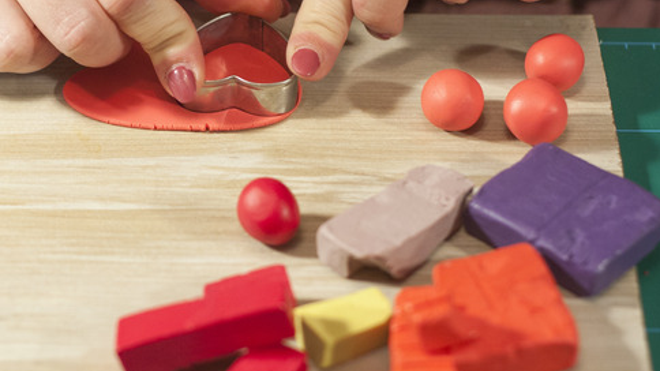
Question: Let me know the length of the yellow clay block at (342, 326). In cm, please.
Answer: 3.1 centimetres

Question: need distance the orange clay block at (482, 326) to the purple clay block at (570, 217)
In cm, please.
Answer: 5.6 centimetres

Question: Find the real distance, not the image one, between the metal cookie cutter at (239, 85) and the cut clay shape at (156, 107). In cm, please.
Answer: 3.3 centimetres

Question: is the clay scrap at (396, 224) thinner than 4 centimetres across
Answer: yes

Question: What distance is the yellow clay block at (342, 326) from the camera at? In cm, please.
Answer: 44.0 centimetres

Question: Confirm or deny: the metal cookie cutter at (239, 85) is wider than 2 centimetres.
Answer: yes

